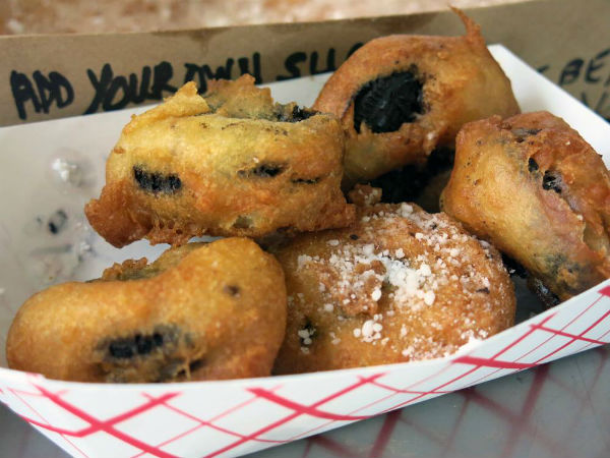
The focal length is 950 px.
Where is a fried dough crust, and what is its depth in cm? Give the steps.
Location: (159, 320)
Endpoints: (6, 346), (285, 299)
Size in pixels = sqrt((285 - 6)^2 + (346 - 299)^2) = 283 px
Physical size: about 6.1 cm
Depth = focal length * physical size / size in pixels = 950 * 6.1 / 283 = 20.5 cm
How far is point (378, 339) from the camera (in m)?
0.22
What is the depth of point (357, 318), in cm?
22.5
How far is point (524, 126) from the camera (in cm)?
24.9
